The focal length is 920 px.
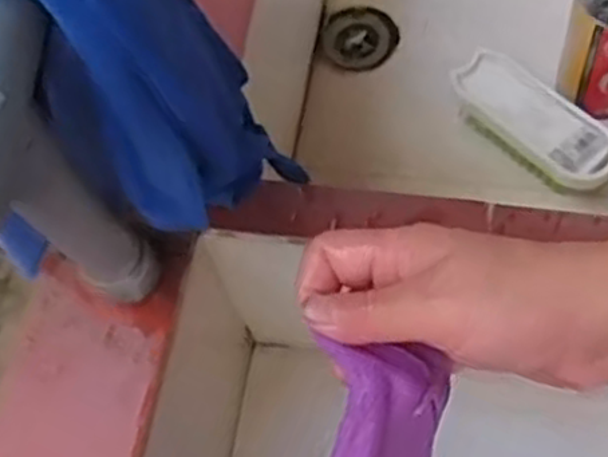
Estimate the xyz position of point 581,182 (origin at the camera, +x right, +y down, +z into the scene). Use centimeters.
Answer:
(21.0, -3.4, 68.0)

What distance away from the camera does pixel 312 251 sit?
367mm

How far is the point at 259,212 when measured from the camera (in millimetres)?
530

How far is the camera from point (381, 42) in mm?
788

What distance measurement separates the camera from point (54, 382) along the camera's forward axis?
1.631ft

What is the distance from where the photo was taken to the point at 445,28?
779 mm

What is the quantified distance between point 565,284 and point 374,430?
9.2cm

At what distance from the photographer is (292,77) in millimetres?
766

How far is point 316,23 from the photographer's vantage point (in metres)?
0.798

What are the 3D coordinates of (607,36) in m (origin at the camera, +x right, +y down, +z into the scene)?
(0.217, -0.137, 0.636)

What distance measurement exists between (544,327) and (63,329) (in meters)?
0.279

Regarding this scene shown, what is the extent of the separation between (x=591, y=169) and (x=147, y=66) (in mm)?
396

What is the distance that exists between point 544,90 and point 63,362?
405mm

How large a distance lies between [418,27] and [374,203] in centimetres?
31.6

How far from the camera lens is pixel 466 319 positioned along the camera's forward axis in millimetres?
323

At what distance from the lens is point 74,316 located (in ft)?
1.656

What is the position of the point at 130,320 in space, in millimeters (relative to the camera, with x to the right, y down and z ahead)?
(-93, 49, 513)

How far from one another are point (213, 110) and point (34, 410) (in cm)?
18.3
